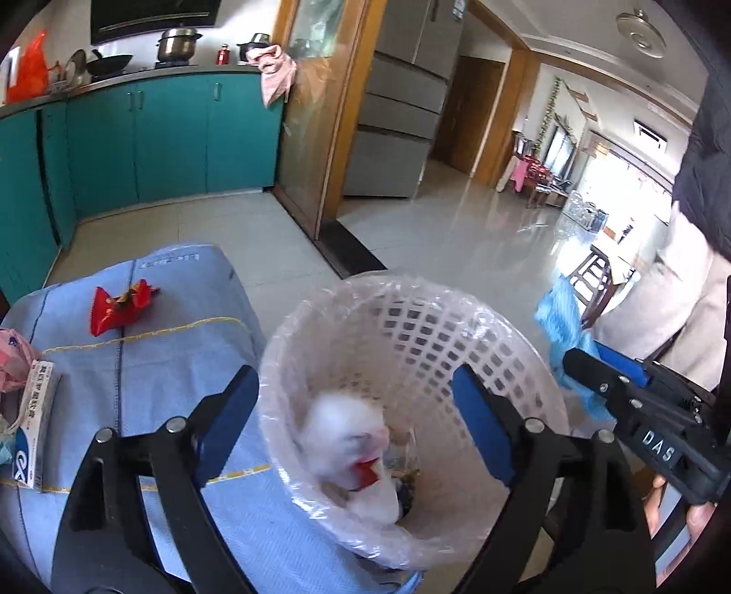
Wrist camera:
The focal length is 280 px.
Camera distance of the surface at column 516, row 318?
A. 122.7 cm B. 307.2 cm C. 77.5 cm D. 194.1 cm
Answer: A
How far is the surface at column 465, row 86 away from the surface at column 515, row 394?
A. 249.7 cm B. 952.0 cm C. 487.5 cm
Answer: C
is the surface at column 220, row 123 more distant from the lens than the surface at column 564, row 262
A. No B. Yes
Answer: A
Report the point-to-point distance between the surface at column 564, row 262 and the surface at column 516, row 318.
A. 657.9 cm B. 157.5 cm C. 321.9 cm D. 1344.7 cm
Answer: B
